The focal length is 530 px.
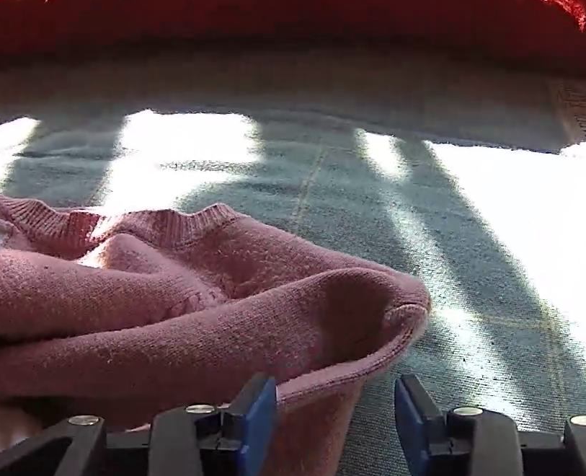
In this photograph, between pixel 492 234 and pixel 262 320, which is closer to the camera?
pixel 262 320

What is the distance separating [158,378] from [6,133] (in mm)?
424

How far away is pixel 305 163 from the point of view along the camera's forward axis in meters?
0.401

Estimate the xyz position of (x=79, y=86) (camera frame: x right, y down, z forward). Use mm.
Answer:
(-239, -168, 550)

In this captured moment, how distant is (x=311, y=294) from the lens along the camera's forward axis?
0.690 feet

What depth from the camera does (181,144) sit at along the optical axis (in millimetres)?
434

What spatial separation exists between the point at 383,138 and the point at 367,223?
0.354 ft

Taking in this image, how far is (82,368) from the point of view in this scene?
0.610 ft

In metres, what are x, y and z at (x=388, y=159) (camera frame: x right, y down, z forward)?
(0.072, -0.060, 0.404)

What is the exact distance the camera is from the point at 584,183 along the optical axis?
1.240 feet

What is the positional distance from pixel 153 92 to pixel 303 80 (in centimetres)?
15.1

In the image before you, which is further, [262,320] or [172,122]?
[172,122]

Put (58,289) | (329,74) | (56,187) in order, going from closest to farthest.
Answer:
(58,289) → (56,187) → (329,74)

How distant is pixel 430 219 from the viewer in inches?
13.75

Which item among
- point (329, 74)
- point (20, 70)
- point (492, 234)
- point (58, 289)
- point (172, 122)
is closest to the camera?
point (58, 289)

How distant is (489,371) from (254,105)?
318 millimetres

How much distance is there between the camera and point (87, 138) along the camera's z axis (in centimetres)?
46.1

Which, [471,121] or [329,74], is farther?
[329,74]

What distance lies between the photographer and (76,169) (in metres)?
0.421

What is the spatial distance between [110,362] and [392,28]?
1.556 ft

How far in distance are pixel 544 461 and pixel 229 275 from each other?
192mm

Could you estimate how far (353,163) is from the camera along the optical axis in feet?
1.312

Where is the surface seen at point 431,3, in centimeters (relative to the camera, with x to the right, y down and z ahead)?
(13.9, -24.5, 50.9)
